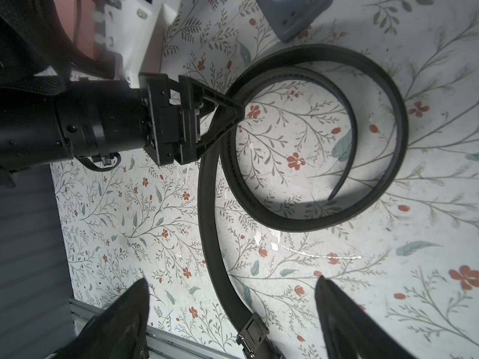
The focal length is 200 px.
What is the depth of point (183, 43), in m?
0.305
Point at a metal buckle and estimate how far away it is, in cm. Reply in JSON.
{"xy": [251, 335], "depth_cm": 25.4}
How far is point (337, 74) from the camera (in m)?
0.202
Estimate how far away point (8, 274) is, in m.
0.538
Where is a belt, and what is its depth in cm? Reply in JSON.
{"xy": [273, 69], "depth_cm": 22.6}
